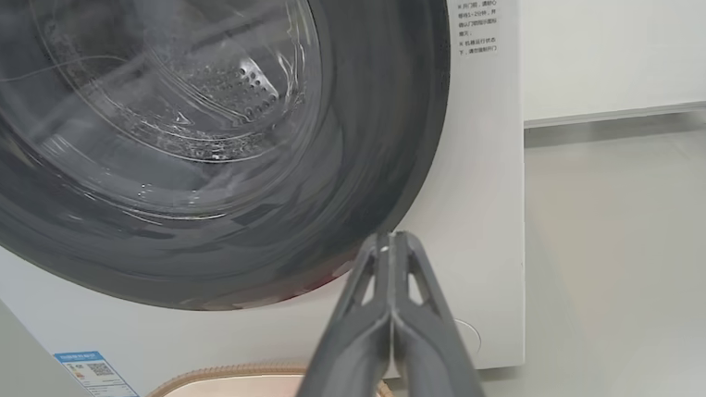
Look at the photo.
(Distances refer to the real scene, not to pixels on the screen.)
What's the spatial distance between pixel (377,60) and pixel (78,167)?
Roughly 32.2 centimeters.

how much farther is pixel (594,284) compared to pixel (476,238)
My estimate is 23.4 centimeters.

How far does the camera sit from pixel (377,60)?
It's roughly 36.8 centimeters from the lens.

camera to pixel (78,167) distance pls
It's 48.5 centimeters away.

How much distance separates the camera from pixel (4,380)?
It's roughly 84.4 centimeters from the lens.

